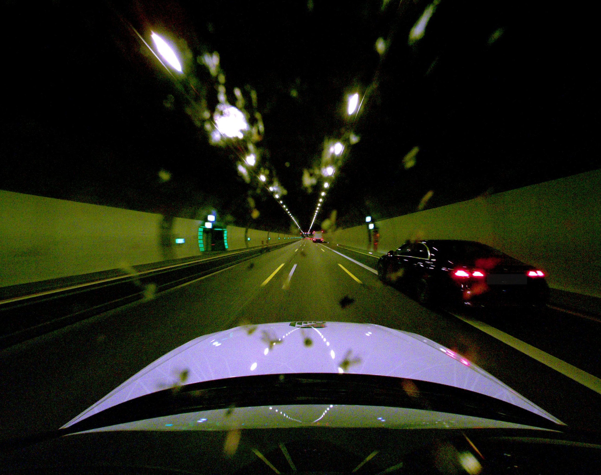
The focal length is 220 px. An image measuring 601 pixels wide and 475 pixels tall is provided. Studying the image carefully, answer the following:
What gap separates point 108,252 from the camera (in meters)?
11.0

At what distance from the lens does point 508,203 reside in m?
7.69

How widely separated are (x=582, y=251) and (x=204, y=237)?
25.0 m

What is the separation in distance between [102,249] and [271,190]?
19.6 metres

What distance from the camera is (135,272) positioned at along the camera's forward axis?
10702mm

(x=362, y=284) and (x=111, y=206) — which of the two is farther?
(x=111, y=206)

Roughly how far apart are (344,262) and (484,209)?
722 cm

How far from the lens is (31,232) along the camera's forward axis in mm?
8008

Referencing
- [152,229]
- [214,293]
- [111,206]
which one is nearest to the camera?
[214,293]

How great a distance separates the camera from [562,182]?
19.6 ft

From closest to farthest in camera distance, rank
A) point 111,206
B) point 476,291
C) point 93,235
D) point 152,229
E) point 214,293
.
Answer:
point 476,291, point 214,293, point 93,235, point 111,206, point 152,229

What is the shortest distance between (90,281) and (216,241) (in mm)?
17123

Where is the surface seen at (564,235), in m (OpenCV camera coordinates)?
(7.11, -0.02, 6.15)

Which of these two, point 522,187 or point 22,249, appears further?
point 22,249

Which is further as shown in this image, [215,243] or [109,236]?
[215,243]

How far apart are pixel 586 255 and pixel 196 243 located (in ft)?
71.2

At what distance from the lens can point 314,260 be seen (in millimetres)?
15056

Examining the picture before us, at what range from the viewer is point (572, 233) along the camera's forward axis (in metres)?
5.96

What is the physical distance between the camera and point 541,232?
676cm

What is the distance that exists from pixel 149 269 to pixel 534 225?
1594 centimetres

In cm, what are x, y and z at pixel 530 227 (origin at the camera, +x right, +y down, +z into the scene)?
(710, -26, 706)

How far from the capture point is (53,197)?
851cm

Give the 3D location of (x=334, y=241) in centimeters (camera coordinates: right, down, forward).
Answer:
(776, 128, 5853)
